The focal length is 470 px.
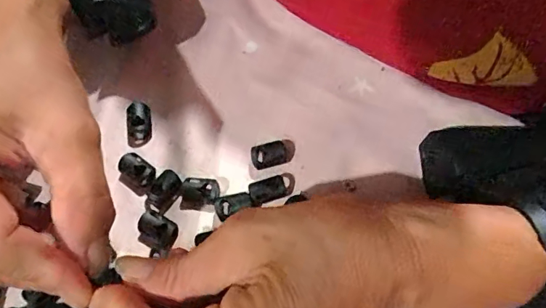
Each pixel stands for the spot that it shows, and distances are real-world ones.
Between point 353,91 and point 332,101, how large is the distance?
16 millimetres

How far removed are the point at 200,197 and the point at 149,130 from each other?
5.5 centimetres

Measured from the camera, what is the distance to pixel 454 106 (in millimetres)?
274

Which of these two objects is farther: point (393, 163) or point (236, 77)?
point (236, 77)

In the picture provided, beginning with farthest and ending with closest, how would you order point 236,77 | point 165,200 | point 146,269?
point 236,77 > point 165,200 > point 146,269

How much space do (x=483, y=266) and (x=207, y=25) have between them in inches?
8.73

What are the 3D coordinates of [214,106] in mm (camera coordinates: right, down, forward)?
(-36, -29, 287)

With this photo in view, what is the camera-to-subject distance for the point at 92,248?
0.647 feet

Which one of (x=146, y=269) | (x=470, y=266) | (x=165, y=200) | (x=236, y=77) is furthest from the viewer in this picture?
(x=236, y=77)

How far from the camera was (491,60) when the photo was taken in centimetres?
23.4

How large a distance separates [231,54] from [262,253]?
0.164 metres

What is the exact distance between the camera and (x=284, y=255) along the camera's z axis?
169 mm

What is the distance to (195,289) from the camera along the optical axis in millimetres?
186

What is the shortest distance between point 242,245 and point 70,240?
7.1 cm

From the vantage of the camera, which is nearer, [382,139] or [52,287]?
[52,287]

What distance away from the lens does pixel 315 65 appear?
302 mm

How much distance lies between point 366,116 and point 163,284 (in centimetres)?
15.3

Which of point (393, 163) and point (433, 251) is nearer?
point (433, 251)

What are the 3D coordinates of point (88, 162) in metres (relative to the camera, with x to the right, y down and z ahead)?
(-0.076, 0.003, 0.196)

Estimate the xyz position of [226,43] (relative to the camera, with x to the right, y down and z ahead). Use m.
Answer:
(-0.030, -0.071, 0.303)

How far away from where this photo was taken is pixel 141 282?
19.6cm

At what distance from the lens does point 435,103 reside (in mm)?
278

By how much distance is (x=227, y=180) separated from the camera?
0.267 metres
